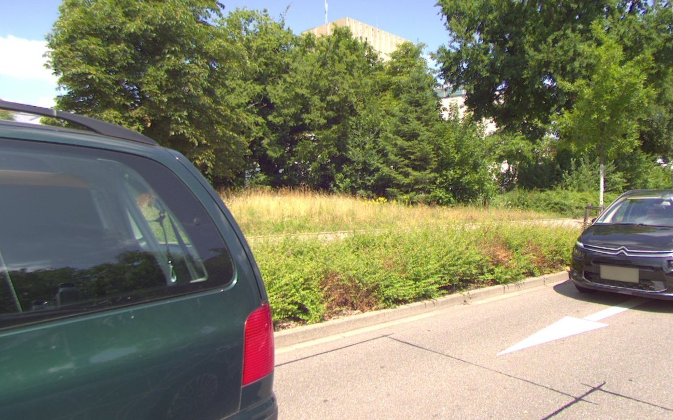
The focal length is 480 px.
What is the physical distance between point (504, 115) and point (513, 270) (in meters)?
29.8

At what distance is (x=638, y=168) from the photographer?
28991 millimetres

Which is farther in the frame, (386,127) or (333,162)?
(333,162)

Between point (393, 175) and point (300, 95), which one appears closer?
point (393, 175)

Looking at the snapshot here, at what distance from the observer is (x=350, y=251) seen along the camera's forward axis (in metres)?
5.94

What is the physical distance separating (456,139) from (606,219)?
15.6 metres

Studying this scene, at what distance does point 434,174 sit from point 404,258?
1711 cm

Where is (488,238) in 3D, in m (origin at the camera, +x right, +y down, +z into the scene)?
(2.55, 0.45, 8.00)

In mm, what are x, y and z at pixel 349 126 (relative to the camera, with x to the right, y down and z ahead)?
(728, -4274, 25352)

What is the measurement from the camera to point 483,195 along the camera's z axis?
22.6 meters

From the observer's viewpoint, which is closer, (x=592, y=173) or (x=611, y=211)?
(x=611, y=211)

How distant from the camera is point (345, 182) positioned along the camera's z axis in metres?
25.5

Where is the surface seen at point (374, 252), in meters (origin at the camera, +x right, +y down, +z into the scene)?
(0.52, 0.55, 6.45)

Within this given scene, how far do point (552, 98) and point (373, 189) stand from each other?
12.2 m

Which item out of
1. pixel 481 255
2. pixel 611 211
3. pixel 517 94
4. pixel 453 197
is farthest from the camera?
pixel 517 94

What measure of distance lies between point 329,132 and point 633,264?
23.1 meters

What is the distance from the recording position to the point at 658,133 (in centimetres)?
3527

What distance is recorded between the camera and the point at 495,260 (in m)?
7.80

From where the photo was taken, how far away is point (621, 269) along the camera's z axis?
6.52 meters

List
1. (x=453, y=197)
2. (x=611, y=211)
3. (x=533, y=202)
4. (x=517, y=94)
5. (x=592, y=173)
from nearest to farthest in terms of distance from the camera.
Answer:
1. (x=611, y=211)
2. (x=453, y=197)
3. (x=533, y=202)
4. (x=592, y=173)
5. (x=517, y=94)

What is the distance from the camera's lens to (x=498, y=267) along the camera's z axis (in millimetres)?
7752

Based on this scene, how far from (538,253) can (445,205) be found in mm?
11308

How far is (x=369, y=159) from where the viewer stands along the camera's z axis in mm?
25813
